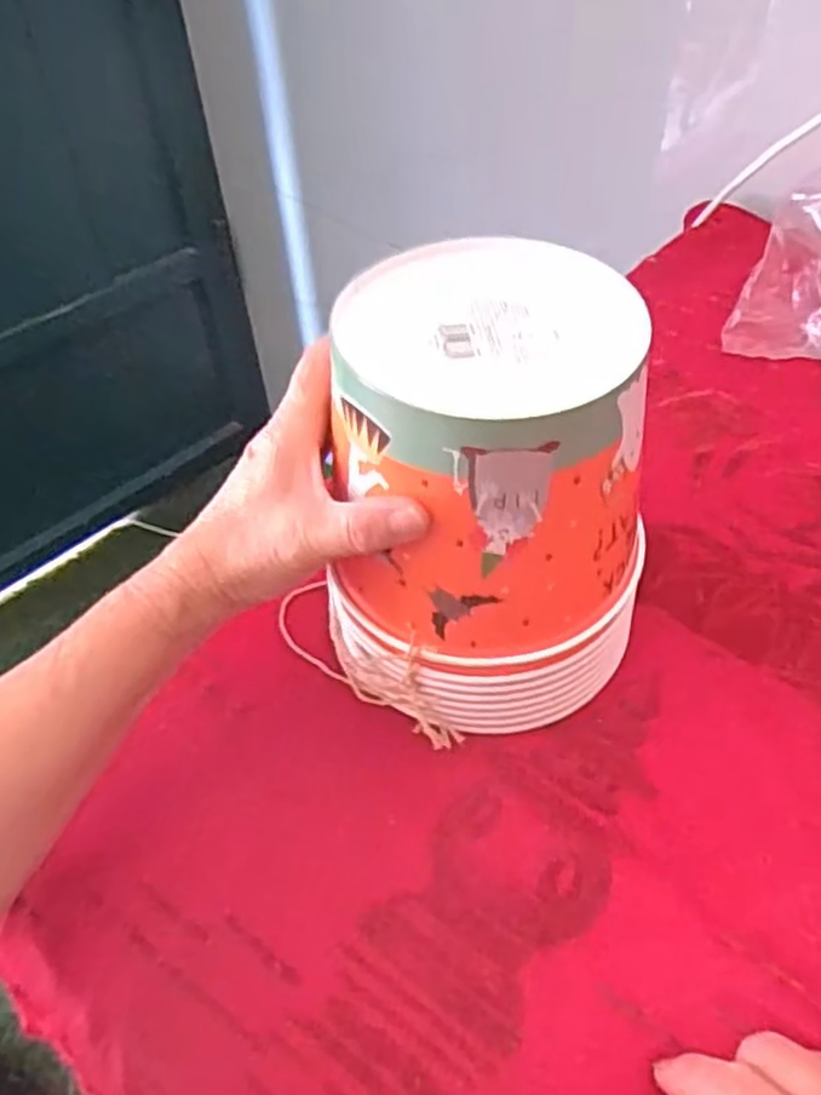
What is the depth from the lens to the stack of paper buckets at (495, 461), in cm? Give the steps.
Edge pixels: (492, 238), (486, 734)
True size parallel to the image plane ≈ 24.1 cm
Size in the image = √((492 − 486)² + (734 − 238)²) = 496 px
Focal length ≈ 830 px
Depth = focal length × true size / size in the image = 830 × 24.1 / 496 = 40.3 cm
